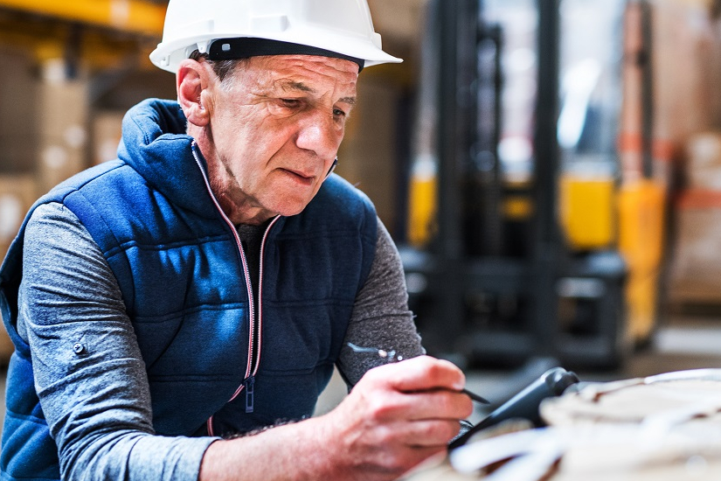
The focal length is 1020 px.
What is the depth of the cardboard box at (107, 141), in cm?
732.4
